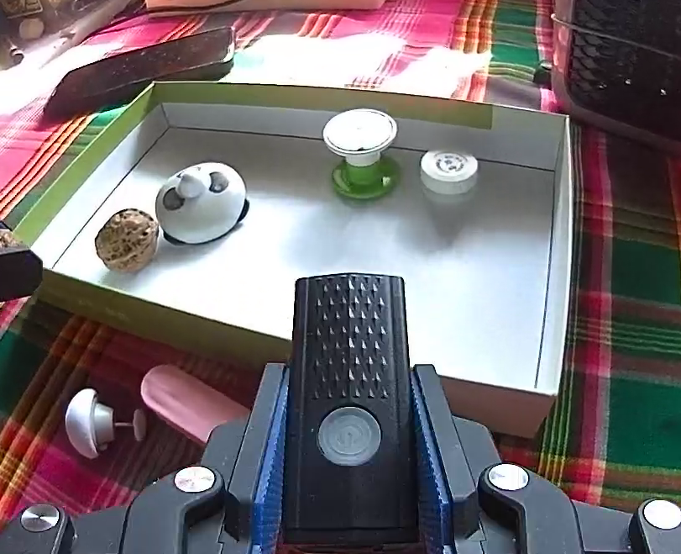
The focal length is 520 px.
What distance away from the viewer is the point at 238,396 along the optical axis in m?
0.189

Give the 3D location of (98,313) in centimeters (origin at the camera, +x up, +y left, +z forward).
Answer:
(-1.7, 10.4, 20.6)

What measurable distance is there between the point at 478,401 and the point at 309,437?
0.237 feet

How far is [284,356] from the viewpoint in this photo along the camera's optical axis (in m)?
0.172

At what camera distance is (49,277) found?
0.197m

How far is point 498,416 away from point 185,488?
112 mm

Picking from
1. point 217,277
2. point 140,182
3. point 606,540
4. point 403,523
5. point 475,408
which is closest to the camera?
point 606,540

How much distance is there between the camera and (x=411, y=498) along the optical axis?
9.4 centimetres

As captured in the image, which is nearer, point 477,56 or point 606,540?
point 606,540

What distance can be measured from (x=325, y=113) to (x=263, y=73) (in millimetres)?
106

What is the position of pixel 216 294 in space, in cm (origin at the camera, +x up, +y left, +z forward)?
(-0.8, 5.4, 22.0)

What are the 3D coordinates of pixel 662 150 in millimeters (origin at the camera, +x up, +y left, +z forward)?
(69, -181, 244)

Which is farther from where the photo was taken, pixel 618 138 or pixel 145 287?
pixel 618 138

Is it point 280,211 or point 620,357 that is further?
point 280,211

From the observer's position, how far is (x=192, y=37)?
38.3 centimetres

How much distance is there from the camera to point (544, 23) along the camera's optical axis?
1.208ft

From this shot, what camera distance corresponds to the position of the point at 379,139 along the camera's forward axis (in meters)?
0.225

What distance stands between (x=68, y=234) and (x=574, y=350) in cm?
24.8

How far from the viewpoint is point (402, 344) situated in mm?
114

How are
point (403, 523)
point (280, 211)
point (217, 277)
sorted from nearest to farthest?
1. point (403, 523)
2. point (217, 277)
3. point (280, 211)

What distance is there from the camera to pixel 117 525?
71 mm

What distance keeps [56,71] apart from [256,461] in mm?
477

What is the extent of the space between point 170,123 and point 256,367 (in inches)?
7.59
